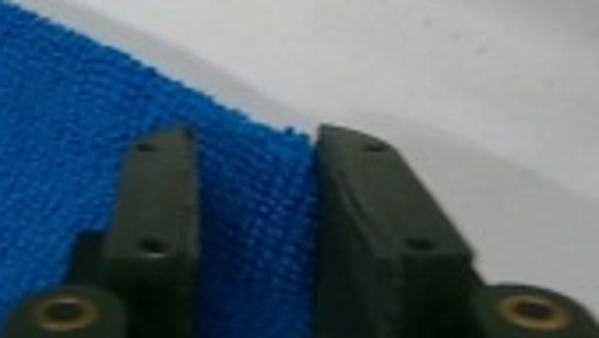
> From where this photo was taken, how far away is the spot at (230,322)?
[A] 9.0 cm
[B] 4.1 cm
A
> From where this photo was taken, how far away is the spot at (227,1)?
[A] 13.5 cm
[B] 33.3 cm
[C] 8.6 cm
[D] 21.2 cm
A
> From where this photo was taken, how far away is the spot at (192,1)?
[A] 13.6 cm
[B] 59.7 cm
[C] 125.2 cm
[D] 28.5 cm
A
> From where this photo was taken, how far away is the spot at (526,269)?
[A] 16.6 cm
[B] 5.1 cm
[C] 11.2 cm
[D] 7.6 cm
C
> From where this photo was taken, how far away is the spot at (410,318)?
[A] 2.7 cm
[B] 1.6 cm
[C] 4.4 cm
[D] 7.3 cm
D
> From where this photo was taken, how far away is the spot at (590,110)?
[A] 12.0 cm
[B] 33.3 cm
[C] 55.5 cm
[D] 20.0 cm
A
